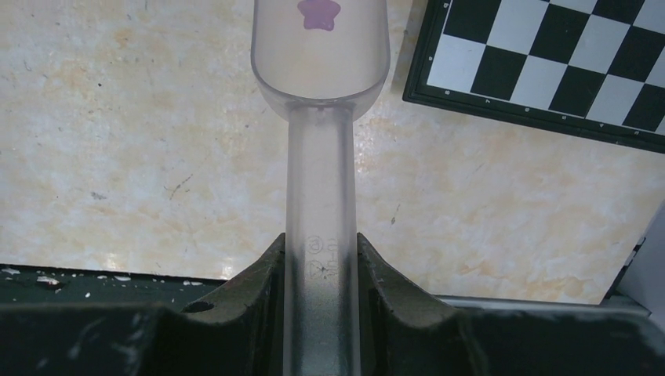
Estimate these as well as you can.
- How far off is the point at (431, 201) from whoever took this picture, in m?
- 0.323m
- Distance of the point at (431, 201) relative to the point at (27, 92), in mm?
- 340mm
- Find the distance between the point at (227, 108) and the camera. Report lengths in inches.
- 10.6in
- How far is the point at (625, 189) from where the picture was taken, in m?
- 0.342m
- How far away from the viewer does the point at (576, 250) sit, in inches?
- 14.5in
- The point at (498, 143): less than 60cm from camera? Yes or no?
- yes
